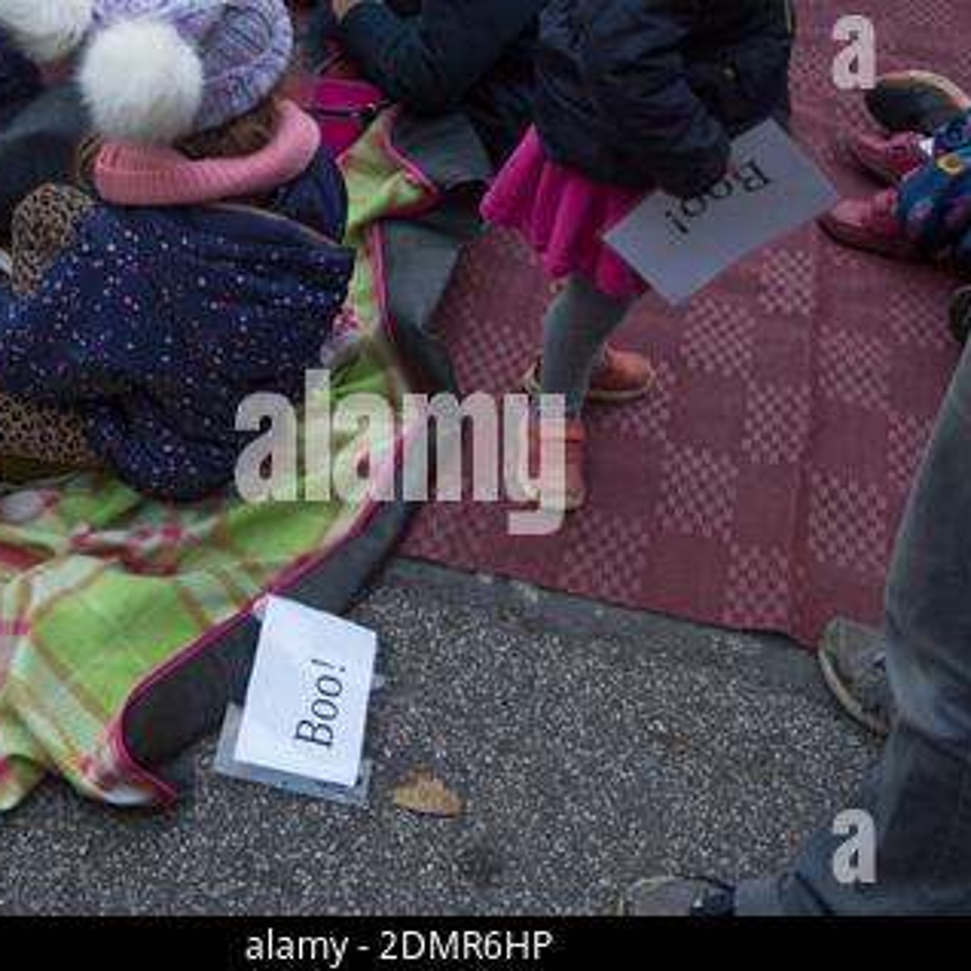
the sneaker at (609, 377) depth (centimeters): 287
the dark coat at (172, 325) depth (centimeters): 250
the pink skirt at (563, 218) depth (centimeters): 250
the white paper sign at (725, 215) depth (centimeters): 245
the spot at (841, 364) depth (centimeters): 300
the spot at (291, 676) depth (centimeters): 248
